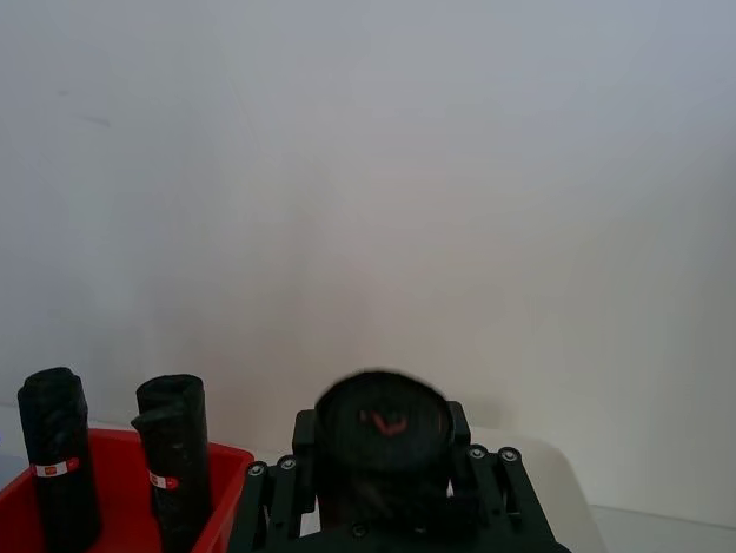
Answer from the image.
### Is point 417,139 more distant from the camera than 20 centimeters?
Yep.

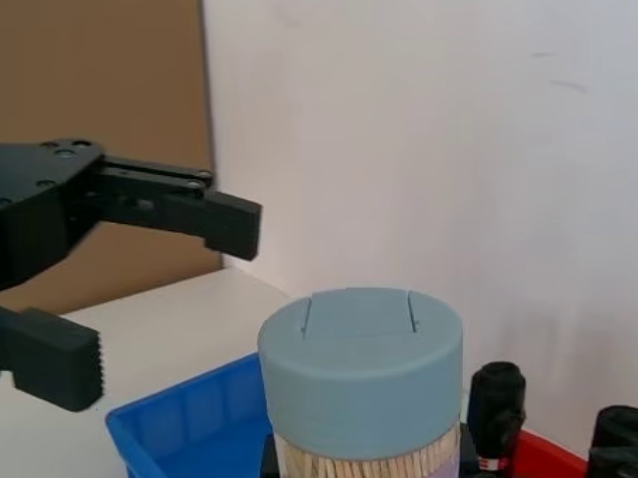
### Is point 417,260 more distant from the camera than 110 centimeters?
Nope.

